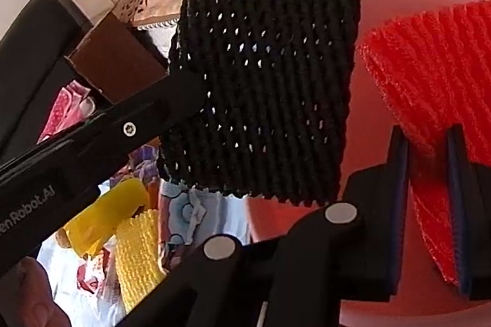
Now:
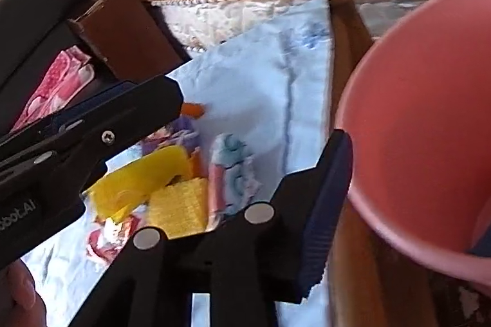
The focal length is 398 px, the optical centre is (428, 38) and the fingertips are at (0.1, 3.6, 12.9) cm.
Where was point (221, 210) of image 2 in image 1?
[167, 240]
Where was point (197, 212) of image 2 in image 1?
[151, 243]
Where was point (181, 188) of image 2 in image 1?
[139, 219]
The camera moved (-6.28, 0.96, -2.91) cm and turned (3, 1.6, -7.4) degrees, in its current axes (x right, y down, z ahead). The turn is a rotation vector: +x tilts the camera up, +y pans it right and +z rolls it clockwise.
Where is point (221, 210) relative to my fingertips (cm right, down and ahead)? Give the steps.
Same point in image 1: (167, 240)
Lens distortion: too large to triangulate
Estimated depth: about 21.3 cm
Right of the camera: about -13.3 cm
Down from the camera: about 11.0 cm
From the fingertips = (right, down, depth) - fingertips = (-13.3, 11.0, 21.3) - (0.1, 3.6, 12.9) = (-13.4, 7.4, 8.4) cm
Between the fingers? no
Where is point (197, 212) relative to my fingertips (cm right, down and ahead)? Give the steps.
Same point in image 1: (151, 243)
Lens distortion: too large to triangulate
Estimated depth: about 22.2 cm
Right of the camera: about -16.0 cm
Down from the camera: about 12.1 cm
From the fingertips = (right, down, depth) - fingertips = (-16.0, 12.1, 22.2) - (0.1, 3.6, 12.9) = (-16.1, 8.5, 9.3) cm
Between the fingers? no
